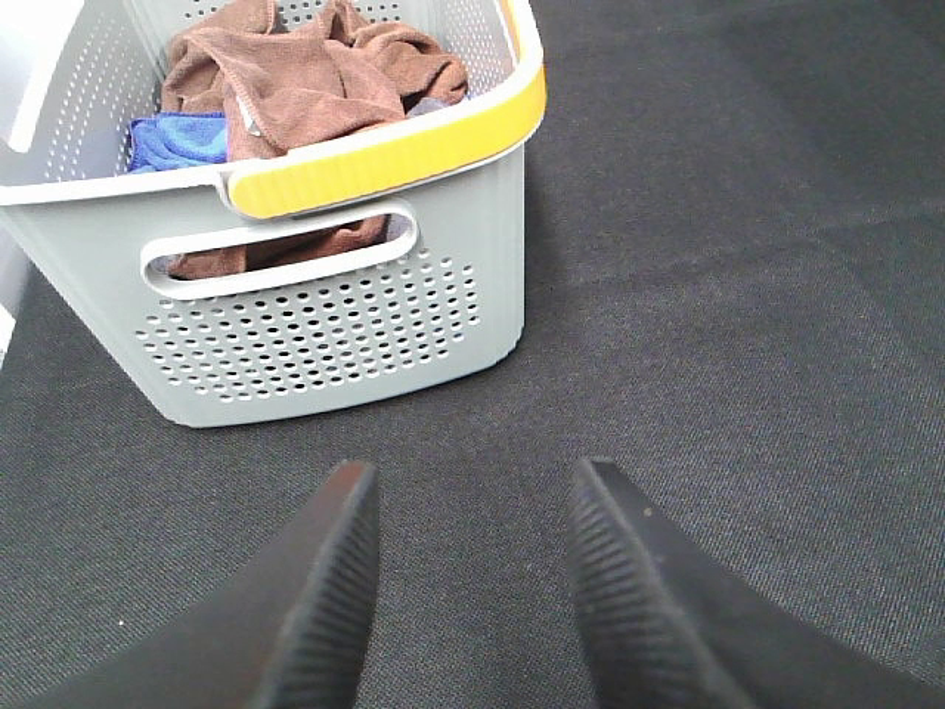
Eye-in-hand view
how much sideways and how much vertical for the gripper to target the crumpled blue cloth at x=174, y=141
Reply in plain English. 19.1 cm left and 1.1 cm up to line up with the crumpled blue cloth at x=174, y=141.
